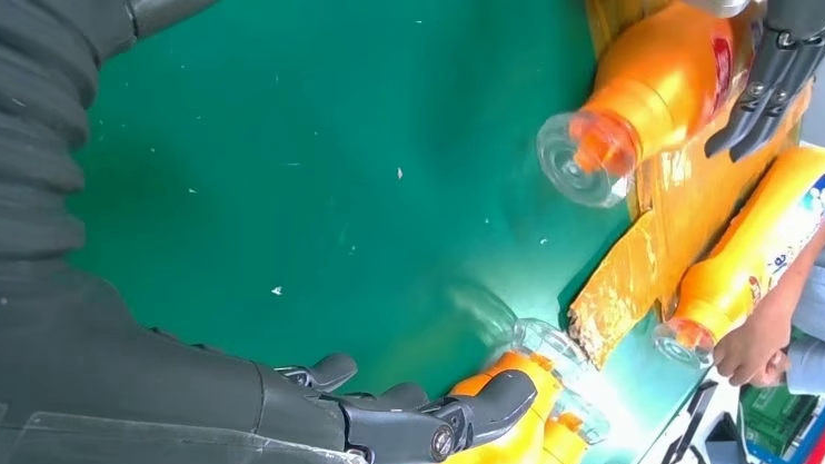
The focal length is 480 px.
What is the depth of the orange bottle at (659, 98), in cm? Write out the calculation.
Actual size: about 8.0 cm
Edge pixels: (609, 48), (694, 133)
Size in pixels = sqrt((694 - 609)^2 + (133 - 48)^2) = 120 px
Depth = focal length * actual size / size in pixels = 480 * 8.0 / 120 = 32.0 cm
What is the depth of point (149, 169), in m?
0.195
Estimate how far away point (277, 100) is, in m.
0.217
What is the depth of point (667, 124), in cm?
29.8
